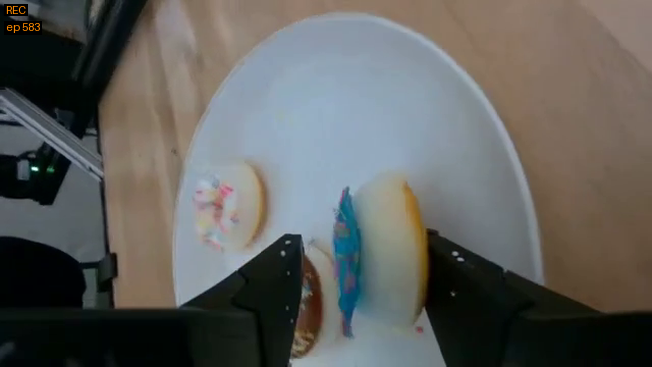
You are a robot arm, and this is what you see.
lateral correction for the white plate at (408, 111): Right.
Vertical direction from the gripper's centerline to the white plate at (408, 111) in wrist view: Up.
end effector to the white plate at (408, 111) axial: 2.4 centimeters.
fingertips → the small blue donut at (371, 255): 1.0 centimeters.
